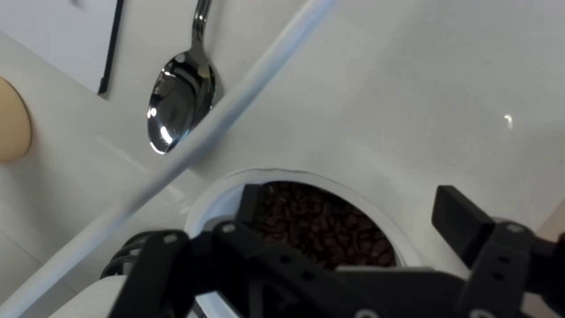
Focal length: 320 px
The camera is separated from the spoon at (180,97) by 21.9 cm.
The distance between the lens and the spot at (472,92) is 17.5 cm.
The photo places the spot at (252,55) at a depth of 21.3 cm.
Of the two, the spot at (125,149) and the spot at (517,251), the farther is the spot at (125,149).
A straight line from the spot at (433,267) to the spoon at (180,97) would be 20.2 cm long.
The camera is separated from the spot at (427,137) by 19.0 cm.
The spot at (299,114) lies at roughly 21.4 cm from the camera.
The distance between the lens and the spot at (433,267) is 21.2 cm.
